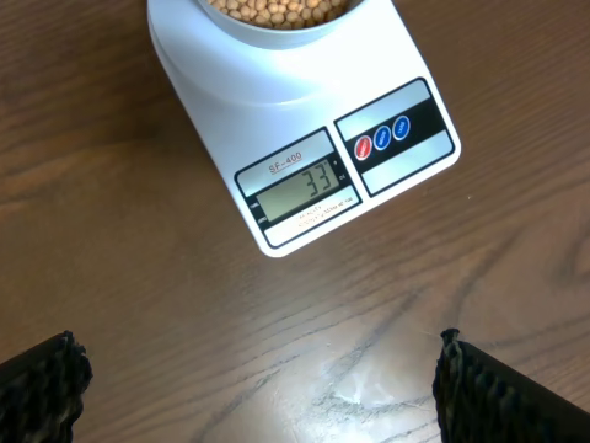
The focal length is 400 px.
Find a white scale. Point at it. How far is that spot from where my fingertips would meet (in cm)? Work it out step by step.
Where the fingertips would meet: at (261, 364), depth ≈ 9.5 cm
White scale: at (320, 117), depth ≈ 25.4 cm
Ahead = object depth - fingertip depth = 25.4 - 9.5 = 15.9 cm
Right of the fingertips ≈ 3.6 cm
Down from the fingertips ≈ -10.1 cm
Distance = √(ahead² + right² + down²) = √(15.9² + 3.6² + (-10.1)²) = 19.2 cm
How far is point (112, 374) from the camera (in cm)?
26.5
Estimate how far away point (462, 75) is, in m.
0.283
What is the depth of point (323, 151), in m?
0.256
